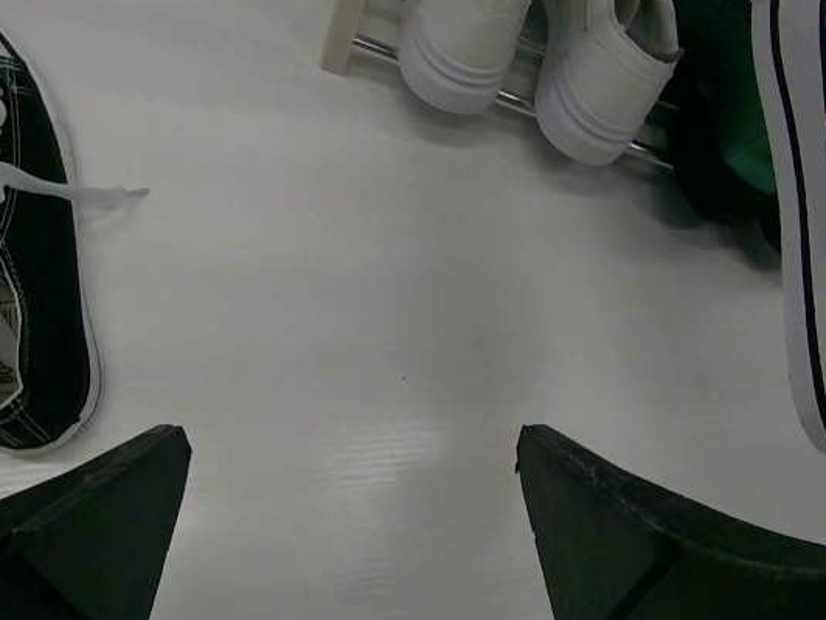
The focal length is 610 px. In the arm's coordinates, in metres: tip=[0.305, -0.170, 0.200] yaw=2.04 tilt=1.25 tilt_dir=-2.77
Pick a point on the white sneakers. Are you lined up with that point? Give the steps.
White sneakers: pixel (604, 83)
Where the gripper would land if it went straight down: (263, 520)
Error right in the picture ≈ 0.178 m
Error up in the picture ≈ 0.251 m
Picture right, in the arm's axes = (cos(yaw), sin(yaw)) = (cos(2.04), sin(2.04)) = (-0.452, 0.892)
Picture up, in the arm's axes = (-sin(yaw), cos(yaw)) = (-0.892, -0.452)
Move = error right × picture right + error up × picture up = 0.178 × (-0.452, 0.892) + 0.251 × (-0.892, -0.452) = (-0.304, 0.045) m
Goal = tip + move = (0.305, -0.170) + (-0.304, 0.045) = (0.001, -0.125) m
Length of the move = √((-0.304)² + 0.045²) = 0.307 m
Lined up (within 0.02 m)? 0.307 ≥ 0.02, so no
